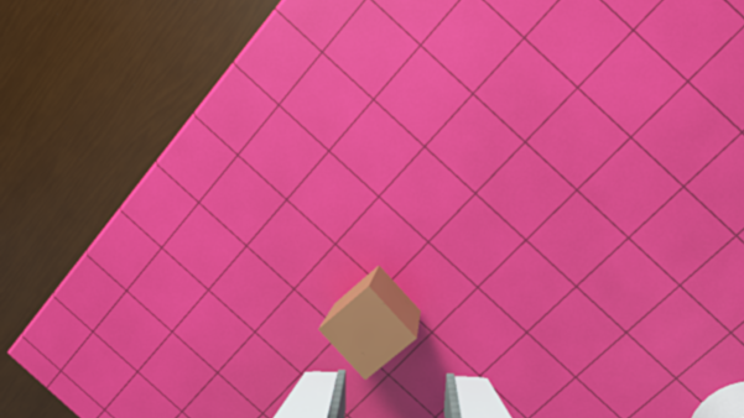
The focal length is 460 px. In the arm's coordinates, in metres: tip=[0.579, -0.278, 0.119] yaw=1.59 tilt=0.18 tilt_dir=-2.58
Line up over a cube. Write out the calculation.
Cube: pixel (372, 323)
Where the gripper would land: (417, 281)
Gap right in the image: about -0.013 m
Gap up in the image: about -0.008 m
Image right, in the arm's axes = (cos(yaw), sin(yaw)) = (cos(1.59), sin(1.59)) = (-0.019, 1.000)
Image up, in the arm's axes = (-sin(yaw), cos(yaw)) = (-1.000, -0.019)
Move = gap right * image right + gap up * image up = -0.013 * (-0.019, 1.000) + (-0.008) * (-1.000, -0.019) = (0.008, -0.013) m
Goal = tip + move = (0.579, -0.278) + (0.008, -0.013) = (0.587, -0.291) m
Length of the move = sqrt(0.008^2 + (-0.013)^2) = 0.015 m
Already lined up (within 0.02 m)? 0.015 < 0.02, so yes
